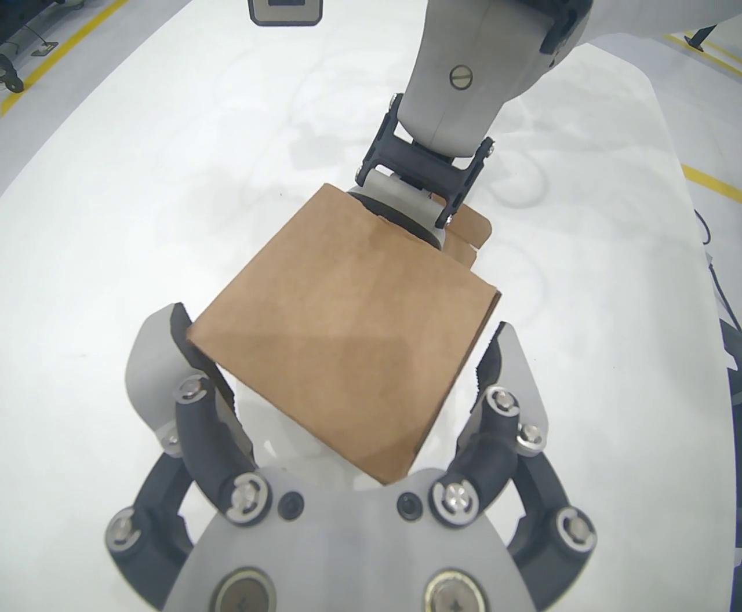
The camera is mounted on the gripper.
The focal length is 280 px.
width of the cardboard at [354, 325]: 3 in.
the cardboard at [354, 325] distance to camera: 4 in.
